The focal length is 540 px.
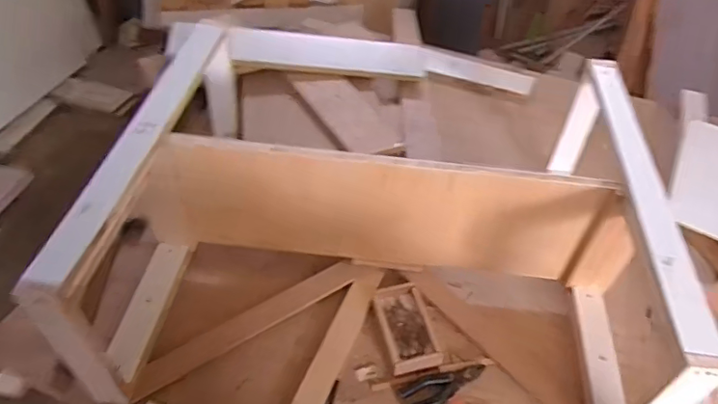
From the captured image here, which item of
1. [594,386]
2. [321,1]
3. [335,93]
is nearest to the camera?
[594,386]

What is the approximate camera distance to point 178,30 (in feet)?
3.900

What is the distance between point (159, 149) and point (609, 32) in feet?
7.589

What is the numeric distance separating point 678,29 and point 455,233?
1886 mm

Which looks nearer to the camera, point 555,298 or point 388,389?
point 388,389

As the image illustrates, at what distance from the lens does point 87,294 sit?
2.842ft

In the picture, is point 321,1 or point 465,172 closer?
point 465,172

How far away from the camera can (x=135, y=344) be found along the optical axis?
32.41 inches

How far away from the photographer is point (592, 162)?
3.418 feet

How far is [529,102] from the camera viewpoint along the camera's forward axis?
4.478ft

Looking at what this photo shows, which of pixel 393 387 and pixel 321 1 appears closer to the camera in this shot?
pixel 393 387

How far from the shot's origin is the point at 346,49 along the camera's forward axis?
1.319 meters

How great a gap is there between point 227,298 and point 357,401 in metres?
0.283

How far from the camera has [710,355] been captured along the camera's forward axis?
0.574 m

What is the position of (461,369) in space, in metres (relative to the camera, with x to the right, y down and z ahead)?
(0.163, 0.265, 0.842)

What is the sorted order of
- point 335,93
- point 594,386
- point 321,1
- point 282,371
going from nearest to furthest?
point 594,386 < point 282,371 < point 335,93 < point 321,1

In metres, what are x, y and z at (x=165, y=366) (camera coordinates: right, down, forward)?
(-0.294, 0.252, 0.835)

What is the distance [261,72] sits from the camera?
125.9 centimetres

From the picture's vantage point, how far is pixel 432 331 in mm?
880

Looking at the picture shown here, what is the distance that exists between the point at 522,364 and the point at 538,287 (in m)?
0.136

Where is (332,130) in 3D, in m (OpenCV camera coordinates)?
(-0.053, -0.146, 1.110)

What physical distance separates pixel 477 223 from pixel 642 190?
24.2 centimetres

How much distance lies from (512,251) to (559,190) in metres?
0.149
